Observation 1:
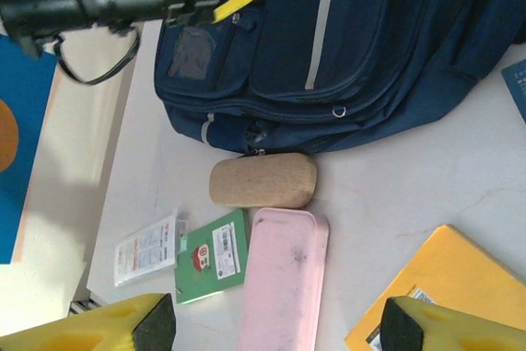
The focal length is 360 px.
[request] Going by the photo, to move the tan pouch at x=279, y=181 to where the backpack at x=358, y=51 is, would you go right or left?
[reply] right
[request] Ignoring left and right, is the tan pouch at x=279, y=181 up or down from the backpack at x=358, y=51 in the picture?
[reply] down
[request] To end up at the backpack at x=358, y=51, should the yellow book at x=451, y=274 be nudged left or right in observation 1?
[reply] left
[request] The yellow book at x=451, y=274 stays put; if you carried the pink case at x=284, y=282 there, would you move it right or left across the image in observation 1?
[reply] right
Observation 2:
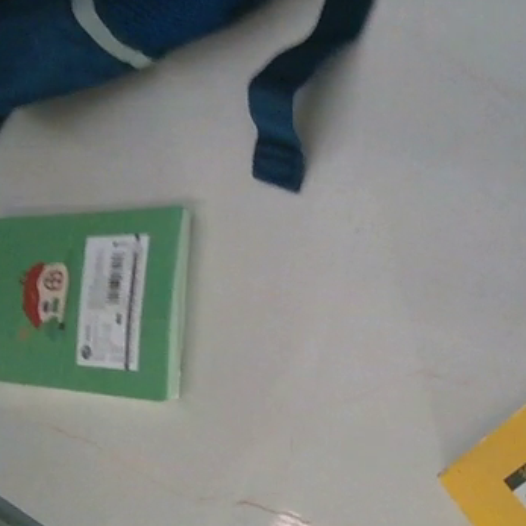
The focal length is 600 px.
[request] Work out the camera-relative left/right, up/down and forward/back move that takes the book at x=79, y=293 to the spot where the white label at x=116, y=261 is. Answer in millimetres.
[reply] right 22 millimeters, up 14 millimeters and back 10 millimeters
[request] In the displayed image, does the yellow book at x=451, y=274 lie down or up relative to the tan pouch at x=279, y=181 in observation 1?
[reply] down
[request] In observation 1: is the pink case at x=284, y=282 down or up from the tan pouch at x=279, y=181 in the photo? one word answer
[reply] down
